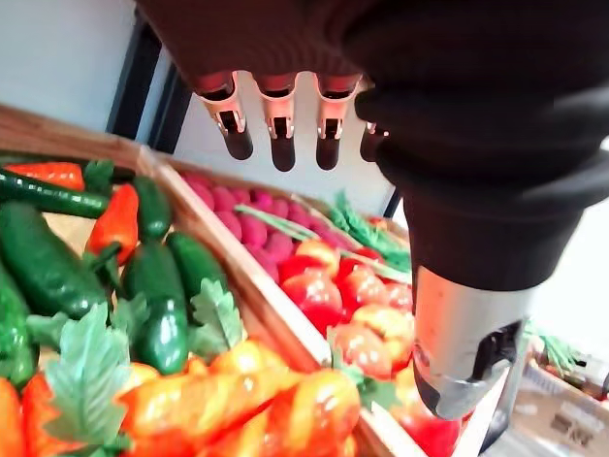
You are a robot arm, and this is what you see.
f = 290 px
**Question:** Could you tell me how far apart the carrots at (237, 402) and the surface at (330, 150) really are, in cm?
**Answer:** 15.7 cm

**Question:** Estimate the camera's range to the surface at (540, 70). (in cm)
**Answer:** 4.6 cm

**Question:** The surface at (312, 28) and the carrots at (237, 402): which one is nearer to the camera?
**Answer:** the surface at (312, 28)

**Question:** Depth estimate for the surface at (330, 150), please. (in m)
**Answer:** 0.185 m

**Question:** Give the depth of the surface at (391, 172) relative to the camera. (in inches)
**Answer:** 2.9 in

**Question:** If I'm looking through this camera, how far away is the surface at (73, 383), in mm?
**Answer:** 138 mm

